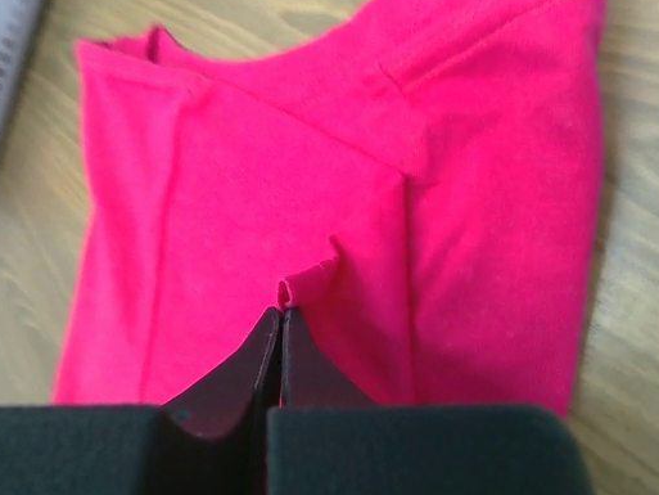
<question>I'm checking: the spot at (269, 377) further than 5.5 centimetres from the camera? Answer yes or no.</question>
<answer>Yes.</answer>
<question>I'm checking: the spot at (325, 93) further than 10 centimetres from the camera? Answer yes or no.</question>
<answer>Yes.</answer>
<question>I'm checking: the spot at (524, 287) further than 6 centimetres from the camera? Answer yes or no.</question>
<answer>Yes.</answer>
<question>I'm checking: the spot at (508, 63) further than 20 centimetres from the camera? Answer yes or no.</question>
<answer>No.</answer>
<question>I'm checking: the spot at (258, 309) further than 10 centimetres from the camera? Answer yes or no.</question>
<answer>Yes.</answer>
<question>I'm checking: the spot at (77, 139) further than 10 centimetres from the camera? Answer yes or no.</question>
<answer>Yes.</answer>
